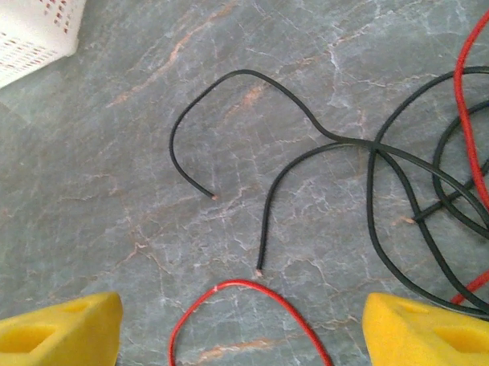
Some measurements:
How far forward, along the gripper's axis, is the white basket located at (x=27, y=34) from the tips of the jaws? Answer in a sentence.
Answer: In the pointing direction, the distance still to close between the jaws and the white basket is 12.9in.
Gripper needs to face the white basket. What's the shift across and up/down? Answer in a sentence.
Answer: The horizontal and vertical correction to target the white basket is 9.6in left and 3.0in up.
